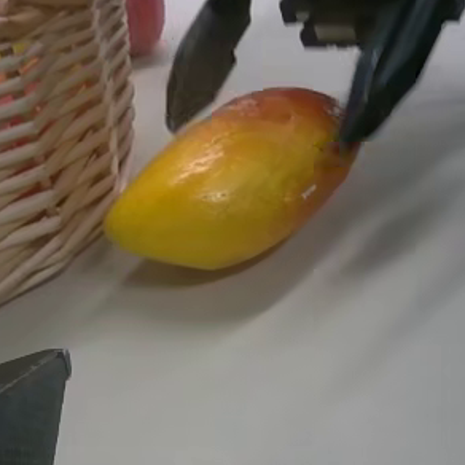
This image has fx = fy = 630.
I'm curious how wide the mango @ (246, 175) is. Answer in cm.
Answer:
5.4 centimeters
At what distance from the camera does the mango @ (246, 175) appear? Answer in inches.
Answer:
8.6 inches
